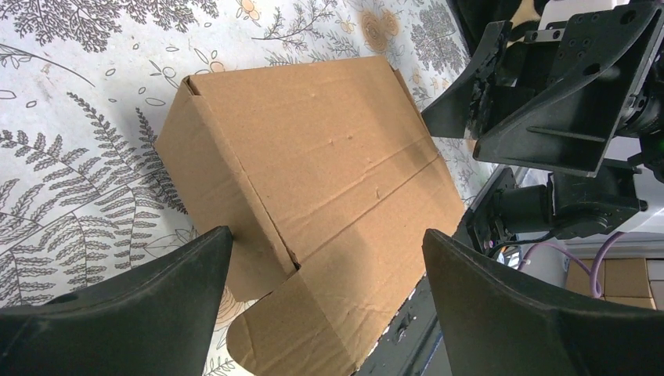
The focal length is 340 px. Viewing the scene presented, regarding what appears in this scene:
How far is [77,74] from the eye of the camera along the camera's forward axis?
158 millimetres

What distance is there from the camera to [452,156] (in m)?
0.42

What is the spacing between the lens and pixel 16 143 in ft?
0.46

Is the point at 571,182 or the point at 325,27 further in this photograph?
the point at 571,182

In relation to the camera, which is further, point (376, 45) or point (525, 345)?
point (376, 45)

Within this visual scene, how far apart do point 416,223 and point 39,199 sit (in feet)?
0.62

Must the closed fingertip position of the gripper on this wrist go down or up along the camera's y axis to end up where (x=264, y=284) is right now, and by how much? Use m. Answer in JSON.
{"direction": "down", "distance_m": 0.023}

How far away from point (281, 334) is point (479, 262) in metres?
0.08

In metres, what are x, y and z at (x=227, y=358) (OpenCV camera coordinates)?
(-0.059, 0.092, 0.184)

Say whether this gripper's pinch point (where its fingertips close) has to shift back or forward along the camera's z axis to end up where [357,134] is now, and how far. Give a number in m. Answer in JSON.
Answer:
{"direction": "forward", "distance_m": 0.053}

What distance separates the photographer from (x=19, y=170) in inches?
5.44

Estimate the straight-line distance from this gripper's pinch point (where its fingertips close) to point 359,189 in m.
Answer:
0.04

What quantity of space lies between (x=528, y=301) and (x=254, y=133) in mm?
119

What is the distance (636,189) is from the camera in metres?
0.36

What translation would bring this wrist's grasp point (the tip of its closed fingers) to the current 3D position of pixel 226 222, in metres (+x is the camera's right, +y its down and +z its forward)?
(-0.046, -0.005, 0.003)

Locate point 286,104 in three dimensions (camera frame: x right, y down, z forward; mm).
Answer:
(-24, -44, 169)

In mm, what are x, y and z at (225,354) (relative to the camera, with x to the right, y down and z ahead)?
(-59, 90, 184)

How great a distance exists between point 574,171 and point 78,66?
28.5 centimetres

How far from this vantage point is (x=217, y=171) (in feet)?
0.47

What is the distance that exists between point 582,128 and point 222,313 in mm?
250

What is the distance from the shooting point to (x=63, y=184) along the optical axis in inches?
5.80

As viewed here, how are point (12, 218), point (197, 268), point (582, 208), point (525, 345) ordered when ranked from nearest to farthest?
point (525, 345), point (197, 268), point (12, 218), point (582, 208)

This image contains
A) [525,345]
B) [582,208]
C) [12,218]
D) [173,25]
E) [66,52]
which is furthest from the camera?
[582,208]

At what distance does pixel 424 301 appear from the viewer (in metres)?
0.33

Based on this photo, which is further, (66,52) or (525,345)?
(66,52)

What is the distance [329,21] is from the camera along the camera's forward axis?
29.8cm

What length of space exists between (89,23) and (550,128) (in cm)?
26.6
